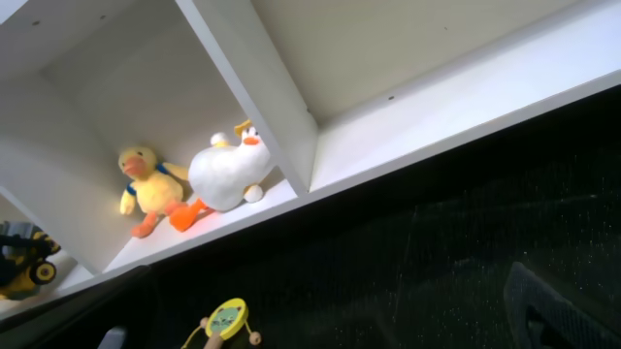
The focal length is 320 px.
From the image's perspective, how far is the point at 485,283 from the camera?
0.25m

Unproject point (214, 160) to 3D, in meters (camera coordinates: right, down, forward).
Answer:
(-0.105, -0.019, 0.357)

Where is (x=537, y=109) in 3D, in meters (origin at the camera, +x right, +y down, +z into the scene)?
(0.190, -0.057, 0.263)

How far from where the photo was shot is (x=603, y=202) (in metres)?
0.26

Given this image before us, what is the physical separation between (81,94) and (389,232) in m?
0.48

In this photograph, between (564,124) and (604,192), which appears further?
(564,124)

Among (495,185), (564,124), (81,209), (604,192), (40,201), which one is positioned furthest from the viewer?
(81,209)

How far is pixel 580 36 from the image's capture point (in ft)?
1.05

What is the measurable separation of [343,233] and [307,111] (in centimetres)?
18.3

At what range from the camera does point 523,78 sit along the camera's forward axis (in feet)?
1.00

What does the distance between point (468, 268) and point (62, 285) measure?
527 millimetres

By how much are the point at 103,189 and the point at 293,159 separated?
0.33 m

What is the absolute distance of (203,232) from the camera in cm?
37.1

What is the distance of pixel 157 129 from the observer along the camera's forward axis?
1.603 feet

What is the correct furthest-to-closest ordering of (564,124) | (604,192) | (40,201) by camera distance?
(40,201) → (564,124) → (604,192)

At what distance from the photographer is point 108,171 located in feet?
1.62

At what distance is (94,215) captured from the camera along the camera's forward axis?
1.471ft

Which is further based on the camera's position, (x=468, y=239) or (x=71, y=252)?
(x=71, y=252)

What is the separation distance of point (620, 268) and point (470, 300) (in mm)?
98

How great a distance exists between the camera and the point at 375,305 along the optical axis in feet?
0.93

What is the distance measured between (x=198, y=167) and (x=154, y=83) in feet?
0.58

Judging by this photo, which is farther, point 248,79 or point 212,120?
point 212,120

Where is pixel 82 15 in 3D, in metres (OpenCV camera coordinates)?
(-0.259, -0.186, 0.361)
